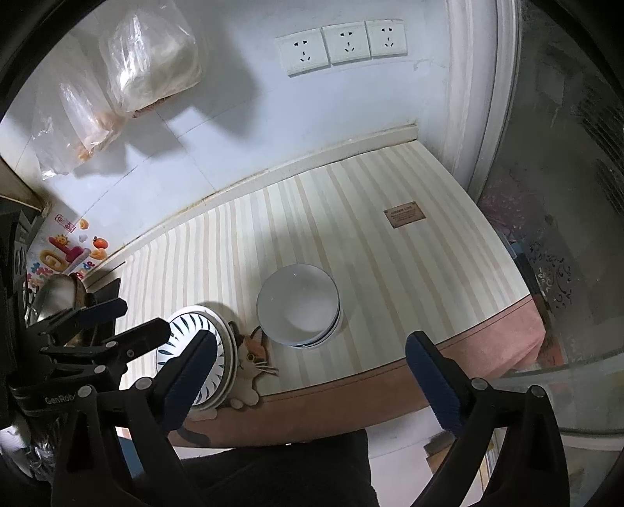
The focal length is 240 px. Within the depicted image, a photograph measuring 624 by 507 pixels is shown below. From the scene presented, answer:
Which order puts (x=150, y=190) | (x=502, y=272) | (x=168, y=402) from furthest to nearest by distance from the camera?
(x=150, y=190) > (x=502, y=272) > (x=168, y=402)

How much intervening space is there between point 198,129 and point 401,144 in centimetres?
47.0

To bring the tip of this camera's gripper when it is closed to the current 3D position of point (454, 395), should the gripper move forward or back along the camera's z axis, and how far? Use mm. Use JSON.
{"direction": "back", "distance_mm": 67}

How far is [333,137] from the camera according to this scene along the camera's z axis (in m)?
0.494

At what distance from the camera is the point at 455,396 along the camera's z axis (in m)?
0.062

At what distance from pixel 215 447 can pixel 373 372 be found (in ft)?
1.014

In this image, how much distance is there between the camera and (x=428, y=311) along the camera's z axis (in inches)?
13.48

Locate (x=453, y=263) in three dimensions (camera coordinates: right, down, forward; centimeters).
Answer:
(24.4, -0.2, 36.2)

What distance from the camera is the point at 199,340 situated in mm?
94

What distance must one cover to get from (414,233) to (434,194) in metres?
0.112

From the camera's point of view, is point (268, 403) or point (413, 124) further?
point (413, 124)

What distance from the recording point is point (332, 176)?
1.704 ft

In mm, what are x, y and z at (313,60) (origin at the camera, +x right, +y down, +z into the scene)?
(4, -374, 325)

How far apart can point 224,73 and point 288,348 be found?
1.620 feet

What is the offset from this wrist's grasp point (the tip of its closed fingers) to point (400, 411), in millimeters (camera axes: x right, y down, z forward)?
(128, 176, 155)

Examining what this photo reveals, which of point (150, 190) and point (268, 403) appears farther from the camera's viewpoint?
point (150, 190)

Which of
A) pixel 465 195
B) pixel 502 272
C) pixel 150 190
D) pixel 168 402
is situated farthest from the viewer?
pixel 150 190

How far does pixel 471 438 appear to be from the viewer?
43 mm

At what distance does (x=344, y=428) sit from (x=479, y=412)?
0.310 metres

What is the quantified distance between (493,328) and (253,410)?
410 mm

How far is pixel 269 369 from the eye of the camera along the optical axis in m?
0.363

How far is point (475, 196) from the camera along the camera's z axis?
48.2cm

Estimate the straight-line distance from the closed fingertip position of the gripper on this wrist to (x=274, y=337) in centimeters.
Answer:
18.0

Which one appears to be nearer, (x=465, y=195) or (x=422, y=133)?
(x=465, y=195)

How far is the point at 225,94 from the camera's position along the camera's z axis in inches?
13.54

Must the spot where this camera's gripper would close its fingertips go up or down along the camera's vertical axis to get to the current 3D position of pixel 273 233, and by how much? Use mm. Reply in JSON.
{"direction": "up", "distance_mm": 101}

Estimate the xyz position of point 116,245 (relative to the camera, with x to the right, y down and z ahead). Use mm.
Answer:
(-599, -58, 560)
